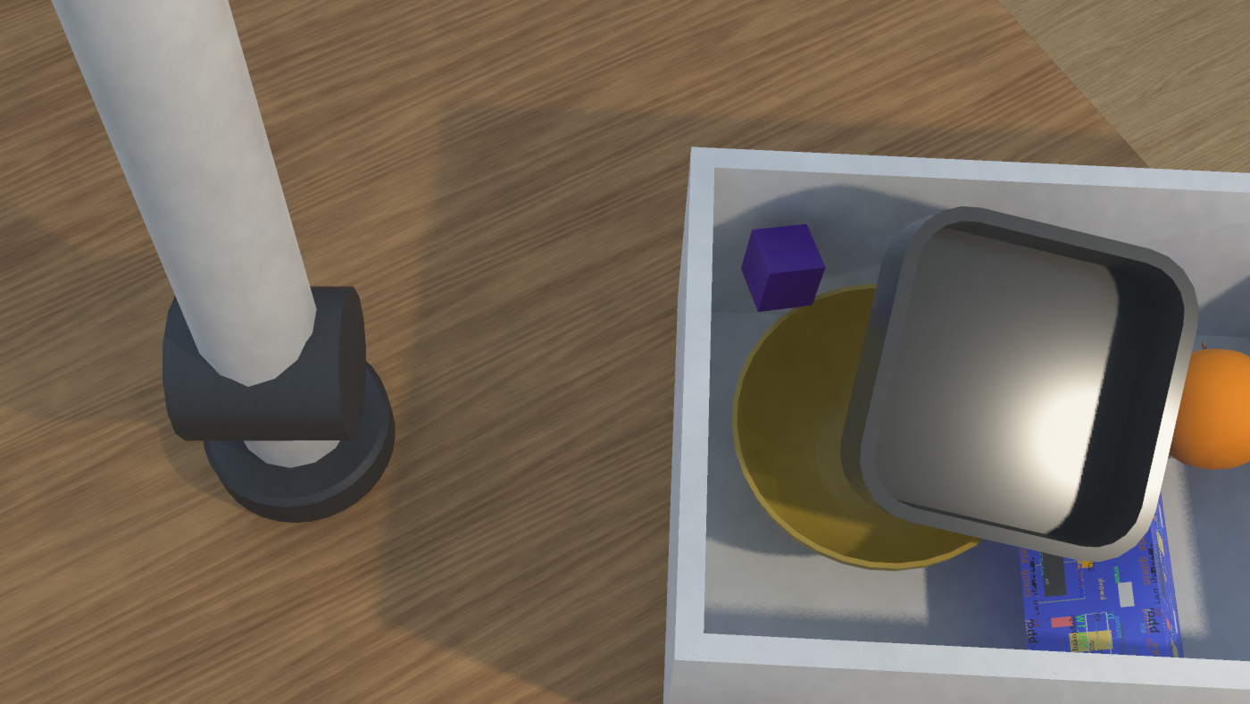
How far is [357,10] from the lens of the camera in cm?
106.7

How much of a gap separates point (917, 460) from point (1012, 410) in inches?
2.38

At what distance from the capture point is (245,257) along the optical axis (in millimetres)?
679

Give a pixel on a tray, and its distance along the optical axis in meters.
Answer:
(1020, 382), 0.772 meters

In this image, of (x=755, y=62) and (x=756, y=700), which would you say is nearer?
(x=756, y=700)

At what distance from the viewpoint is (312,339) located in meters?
0.762

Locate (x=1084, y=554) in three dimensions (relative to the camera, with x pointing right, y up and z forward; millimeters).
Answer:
(241, -106, 730)

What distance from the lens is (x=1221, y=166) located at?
193.6 cm

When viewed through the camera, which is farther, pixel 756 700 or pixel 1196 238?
pixel 1196 238

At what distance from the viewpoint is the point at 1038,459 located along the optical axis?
773 mm

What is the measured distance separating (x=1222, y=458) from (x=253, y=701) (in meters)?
0.590

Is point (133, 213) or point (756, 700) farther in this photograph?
point (133, 213)

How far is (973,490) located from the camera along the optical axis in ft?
2.529

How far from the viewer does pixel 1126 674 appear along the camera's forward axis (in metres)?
0.662

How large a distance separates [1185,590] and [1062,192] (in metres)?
0.262

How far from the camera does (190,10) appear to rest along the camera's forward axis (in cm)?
56.1

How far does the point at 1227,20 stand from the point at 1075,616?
1.580 metres

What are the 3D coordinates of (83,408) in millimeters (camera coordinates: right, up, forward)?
(-354, -37, 908)
